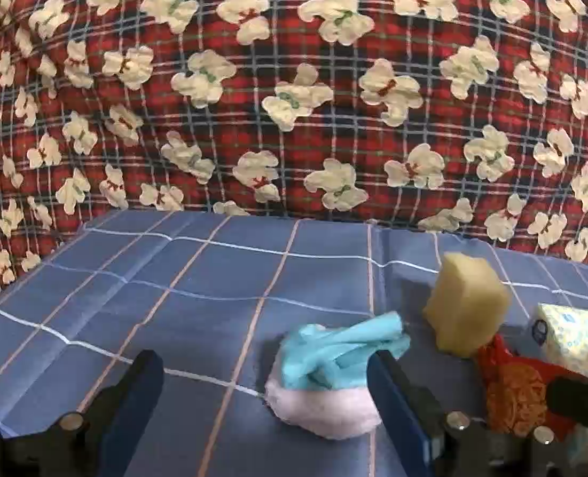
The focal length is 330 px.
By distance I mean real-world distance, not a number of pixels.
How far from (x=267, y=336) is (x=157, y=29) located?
0.36 meters

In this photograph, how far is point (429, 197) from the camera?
0.38m

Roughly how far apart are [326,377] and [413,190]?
288 mm

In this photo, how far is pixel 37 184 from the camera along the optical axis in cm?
44.2

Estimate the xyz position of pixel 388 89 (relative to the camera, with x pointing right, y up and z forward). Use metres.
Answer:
(0.104, 0.163, 0.318)

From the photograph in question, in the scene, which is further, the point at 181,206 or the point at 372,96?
the point at 181,206

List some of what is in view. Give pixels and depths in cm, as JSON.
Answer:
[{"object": "blue checked tablecloth", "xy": [177, 310], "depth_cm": 24.9}, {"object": "red bear-print blanket", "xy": [300, 64], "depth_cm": 31.5}, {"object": "pale pink fluffy ball", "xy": [326, 412], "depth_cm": 14.9}, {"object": "yellow sponge", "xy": [465, 304], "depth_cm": 19.7}]

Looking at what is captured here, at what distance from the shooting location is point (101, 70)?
32.5 cm

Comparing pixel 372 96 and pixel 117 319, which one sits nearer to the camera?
pixel 117 319

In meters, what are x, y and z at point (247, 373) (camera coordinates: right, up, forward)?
(-0.029, -0.086, 0.193)

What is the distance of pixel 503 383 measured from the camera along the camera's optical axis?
157 mm

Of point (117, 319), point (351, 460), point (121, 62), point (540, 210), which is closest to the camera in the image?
point (351, 460)

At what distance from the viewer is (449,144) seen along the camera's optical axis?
0.34m

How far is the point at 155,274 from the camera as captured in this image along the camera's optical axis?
0.29m

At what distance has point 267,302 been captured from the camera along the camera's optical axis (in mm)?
265

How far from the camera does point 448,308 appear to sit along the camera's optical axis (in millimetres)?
217

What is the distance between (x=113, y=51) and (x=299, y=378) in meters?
0.41

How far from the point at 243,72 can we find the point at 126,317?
0.910 feet
